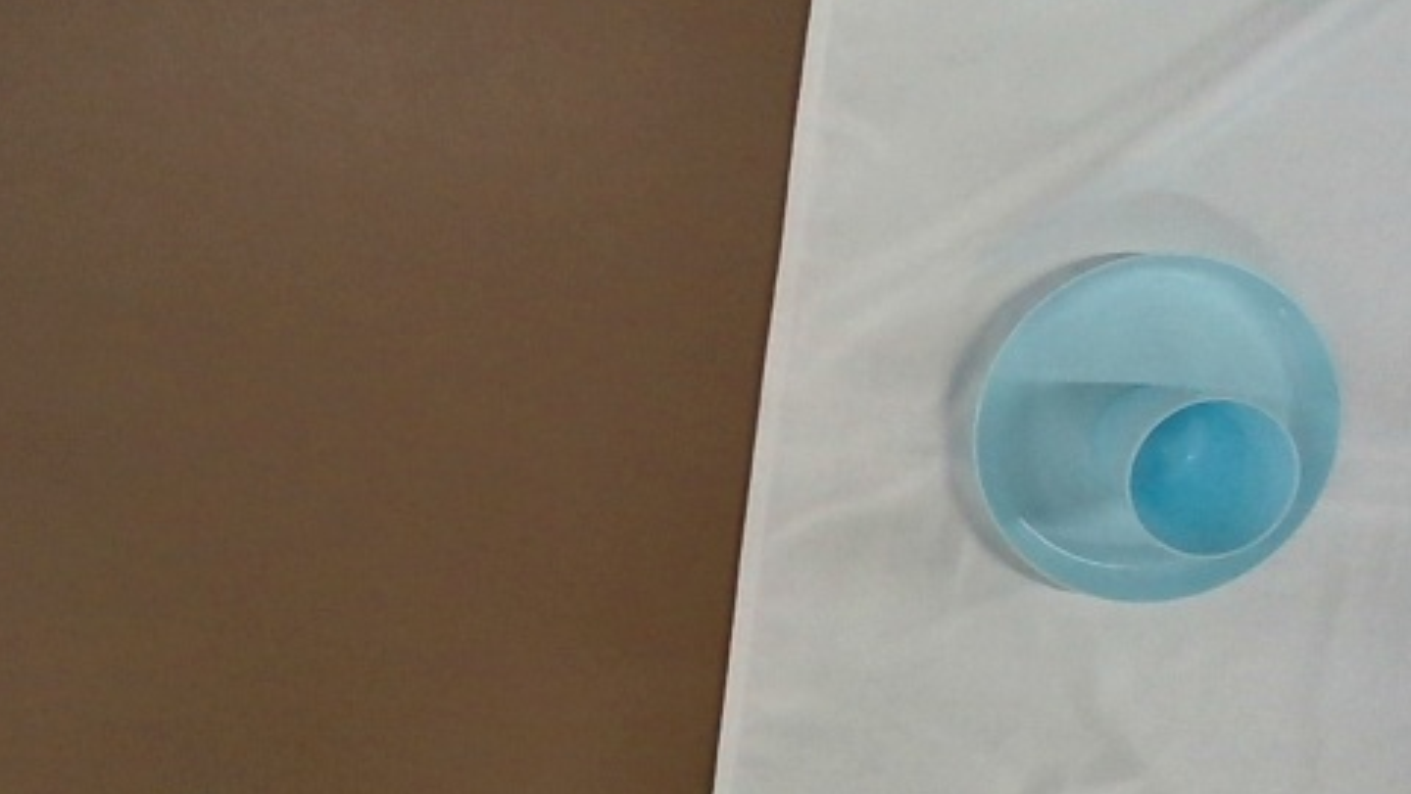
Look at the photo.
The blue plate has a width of seven inches.
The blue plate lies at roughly twenty-three inches from the camera.
